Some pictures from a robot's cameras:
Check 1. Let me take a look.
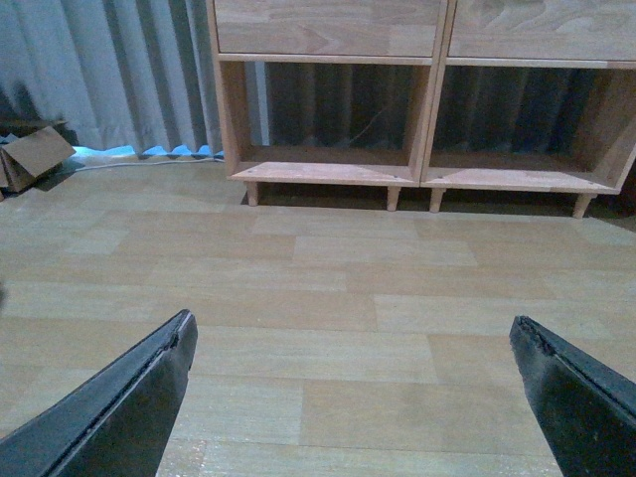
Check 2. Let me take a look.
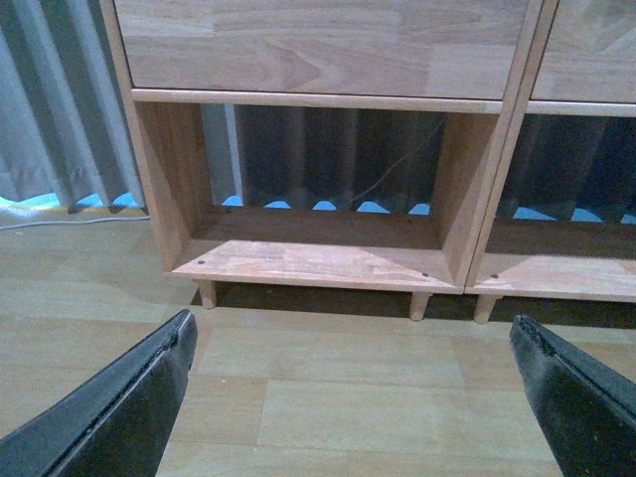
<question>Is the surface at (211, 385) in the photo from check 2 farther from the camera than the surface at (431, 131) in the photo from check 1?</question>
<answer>No</answer>
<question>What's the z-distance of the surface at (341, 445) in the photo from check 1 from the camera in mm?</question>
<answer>618 mm</answer>
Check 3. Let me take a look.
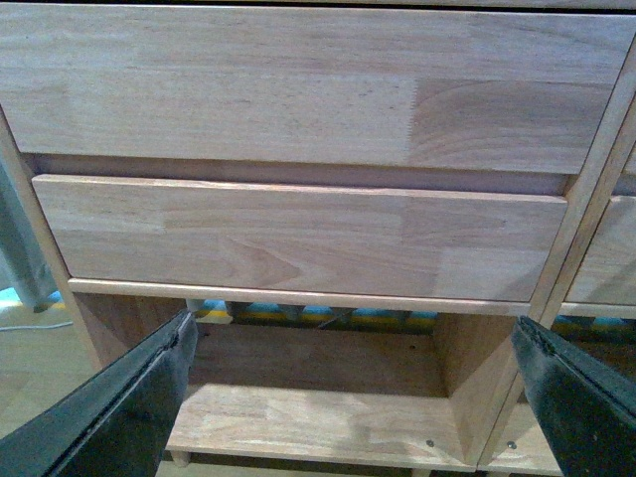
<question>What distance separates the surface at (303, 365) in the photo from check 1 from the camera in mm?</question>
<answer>752 mm</answer>
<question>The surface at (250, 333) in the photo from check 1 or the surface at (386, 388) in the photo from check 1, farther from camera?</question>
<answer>The surface at (250, 333) in the photo from check 1</answer>
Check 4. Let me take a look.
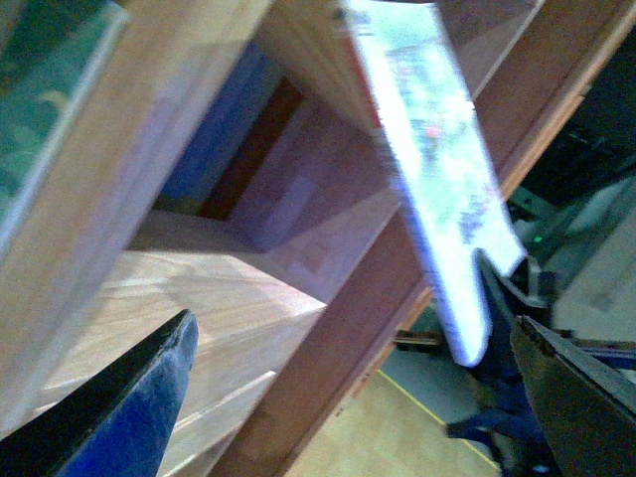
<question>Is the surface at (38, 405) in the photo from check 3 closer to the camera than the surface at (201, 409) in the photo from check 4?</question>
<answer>No</answer>
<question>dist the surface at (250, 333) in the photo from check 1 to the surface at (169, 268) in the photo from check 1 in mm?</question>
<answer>323 mm</answer>
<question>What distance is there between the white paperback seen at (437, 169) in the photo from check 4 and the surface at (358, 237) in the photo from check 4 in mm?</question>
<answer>454 mm</answer>
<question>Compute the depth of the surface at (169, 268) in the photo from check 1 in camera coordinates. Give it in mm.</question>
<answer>1003 mm</answer>
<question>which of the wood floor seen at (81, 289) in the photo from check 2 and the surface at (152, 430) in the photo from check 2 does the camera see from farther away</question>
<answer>The wood floor seen at (81, 289) in the photo from check 2</answer>
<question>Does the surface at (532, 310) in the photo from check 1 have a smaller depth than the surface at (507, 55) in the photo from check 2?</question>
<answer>No</answer>
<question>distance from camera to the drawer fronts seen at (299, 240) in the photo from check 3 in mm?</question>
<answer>422 mm</answer>
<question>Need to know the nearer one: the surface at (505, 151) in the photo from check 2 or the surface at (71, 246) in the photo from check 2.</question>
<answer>The surface at (505, 151) in the photo from check 2</answer>
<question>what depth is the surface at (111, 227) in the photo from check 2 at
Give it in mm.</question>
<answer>1127 mm</answer>
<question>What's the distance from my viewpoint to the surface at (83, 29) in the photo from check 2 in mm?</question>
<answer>892 mm</answer>
